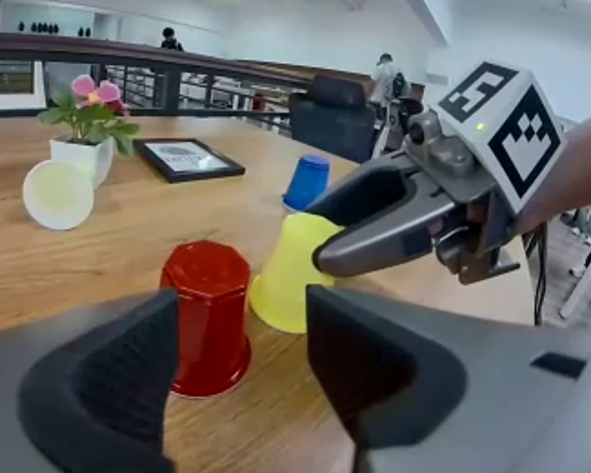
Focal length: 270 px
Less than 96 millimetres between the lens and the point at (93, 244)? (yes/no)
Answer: No.
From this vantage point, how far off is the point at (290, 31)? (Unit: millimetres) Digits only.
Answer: 4410
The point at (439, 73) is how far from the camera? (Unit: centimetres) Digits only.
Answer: 375.9
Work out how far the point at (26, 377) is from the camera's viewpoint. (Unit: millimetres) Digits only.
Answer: 38
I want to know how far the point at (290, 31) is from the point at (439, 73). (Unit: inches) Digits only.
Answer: 114.3
